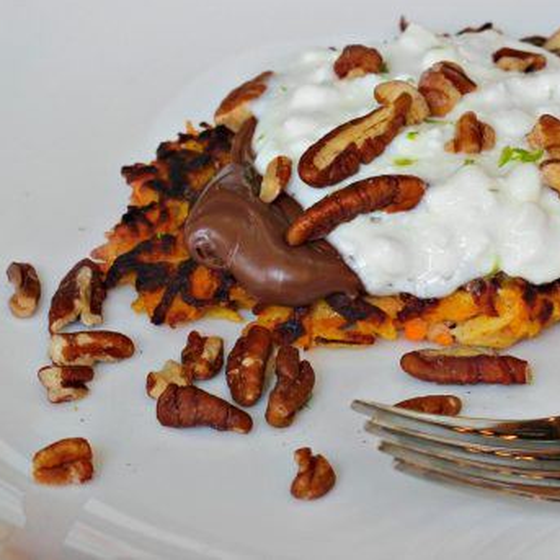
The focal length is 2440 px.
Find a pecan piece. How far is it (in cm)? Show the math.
Pixel: (356, 204)
Edge pixels: (288, 229), (425, 182)
Span in the image = √((425 - 288)² + (229 - 182)²) = 145 px
Physical span ≈ 2.6 cm
Distance from the camera = focal length × physical span / span in the image = 2440 × 2.6 / 145 = 43.8 cm
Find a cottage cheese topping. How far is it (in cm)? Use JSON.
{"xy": [469, 186], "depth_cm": 44.6}
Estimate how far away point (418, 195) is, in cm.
44.4
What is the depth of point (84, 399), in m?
0.430
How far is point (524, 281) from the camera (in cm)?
44.3
